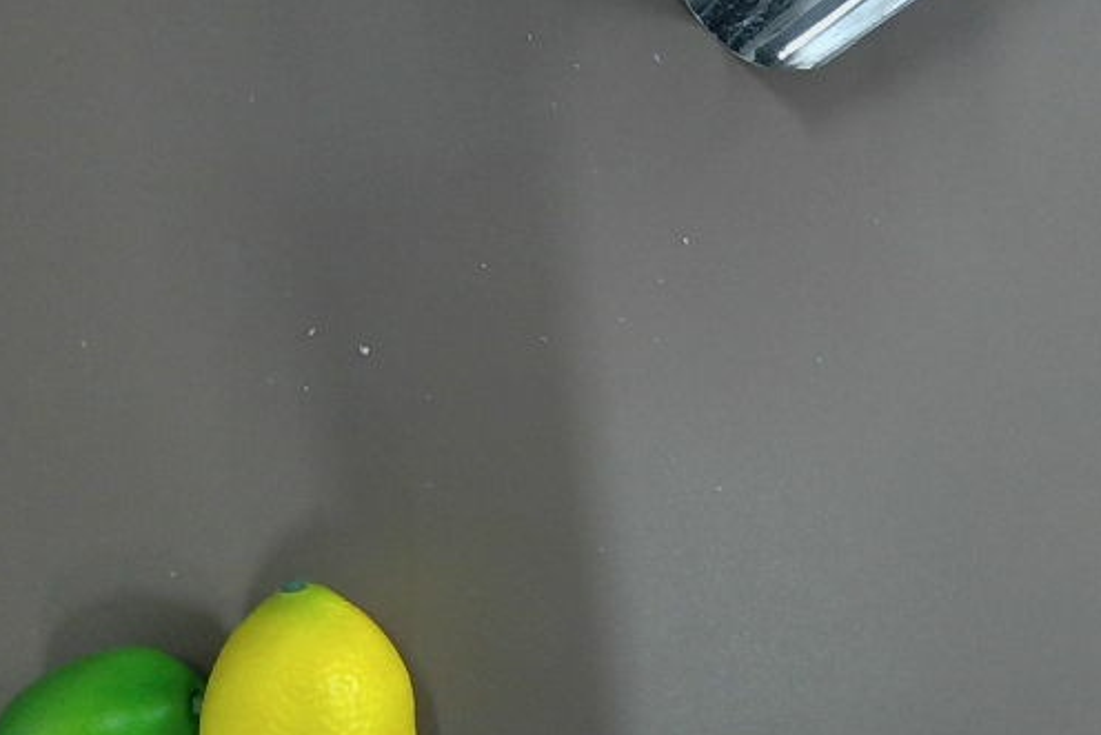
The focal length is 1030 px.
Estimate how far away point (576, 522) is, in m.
0.360
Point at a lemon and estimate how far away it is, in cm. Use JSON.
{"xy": [309, 705], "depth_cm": 31.3}
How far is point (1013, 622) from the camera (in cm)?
35.7
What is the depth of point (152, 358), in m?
0.363
